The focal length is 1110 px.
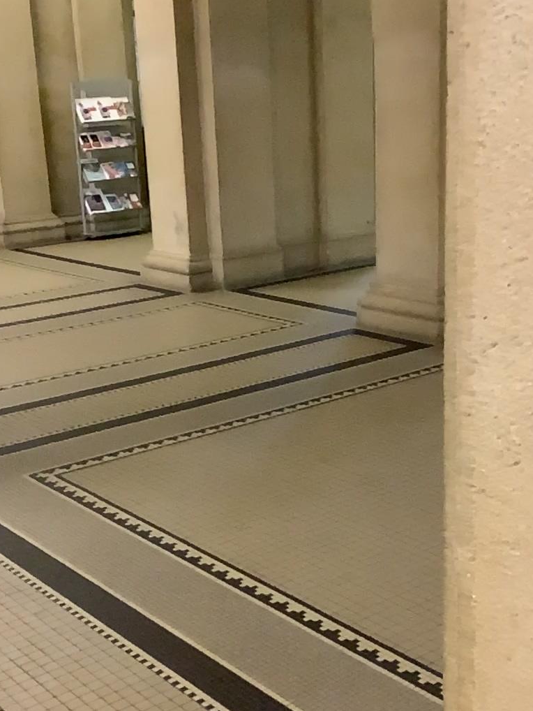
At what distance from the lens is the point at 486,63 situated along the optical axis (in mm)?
941

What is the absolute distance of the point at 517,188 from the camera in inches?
37.2

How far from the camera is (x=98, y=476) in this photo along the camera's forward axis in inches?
179

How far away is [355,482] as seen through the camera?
4337mm

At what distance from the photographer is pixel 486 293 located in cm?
99

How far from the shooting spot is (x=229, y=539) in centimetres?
388

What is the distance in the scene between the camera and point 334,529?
3914 mm

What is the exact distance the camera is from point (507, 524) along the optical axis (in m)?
1.02
